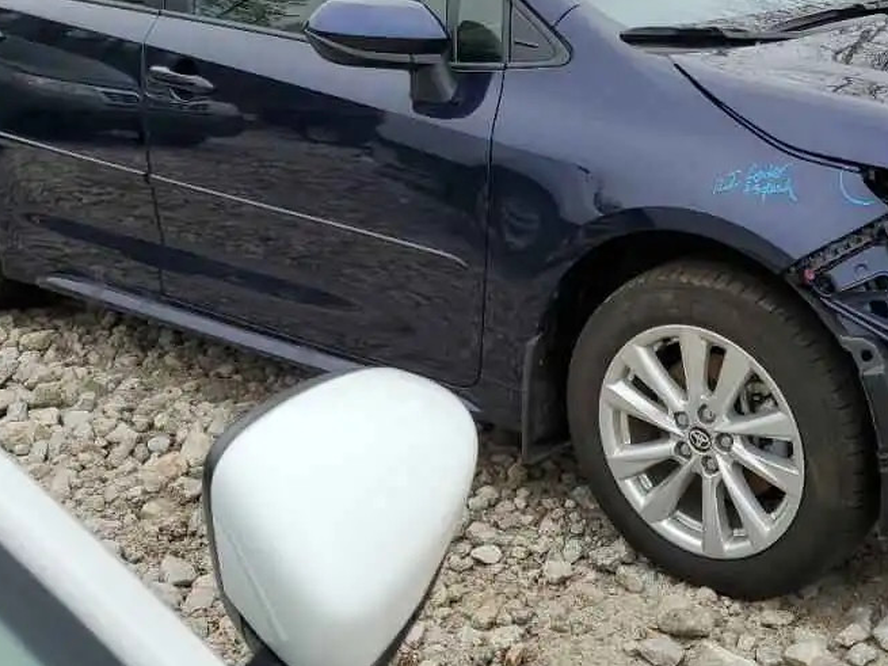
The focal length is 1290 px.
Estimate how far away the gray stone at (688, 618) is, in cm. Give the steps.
Edge pixels: (656, 621), (713, 621)
Physical span ≈ 12.0 cm
Span in the image = 713 − 656 = 57 px
Depth = focal length × physical span / span in the image = 1290 × 12.0 / 57 = 271.6 cm
